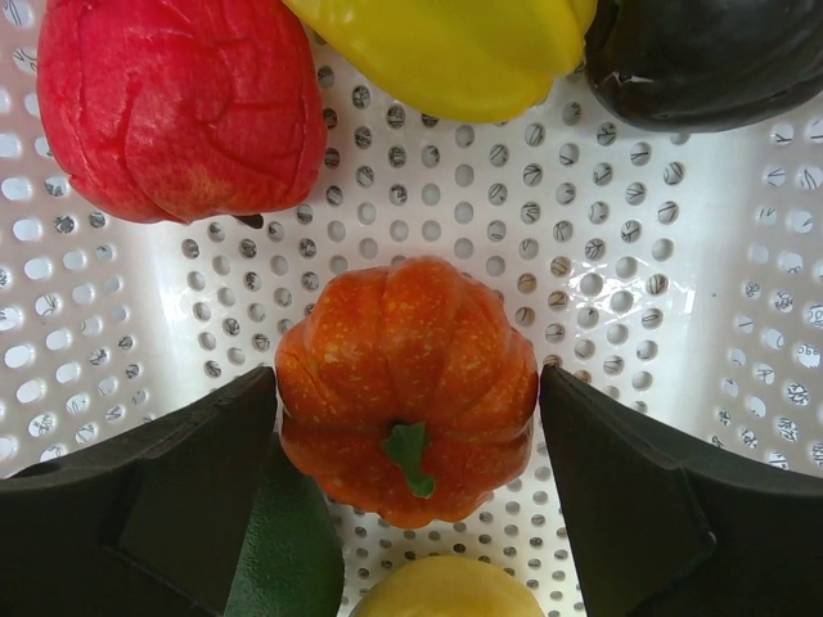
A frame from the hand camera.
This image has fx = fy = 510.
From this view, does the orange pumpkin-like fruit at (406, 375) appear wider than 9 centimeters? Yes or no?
no
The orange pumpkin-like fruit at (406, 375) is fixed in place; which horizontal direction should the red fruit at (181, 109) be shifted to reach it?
right
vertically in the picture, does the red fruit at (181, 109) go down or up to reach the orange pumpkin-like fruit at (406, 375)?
down
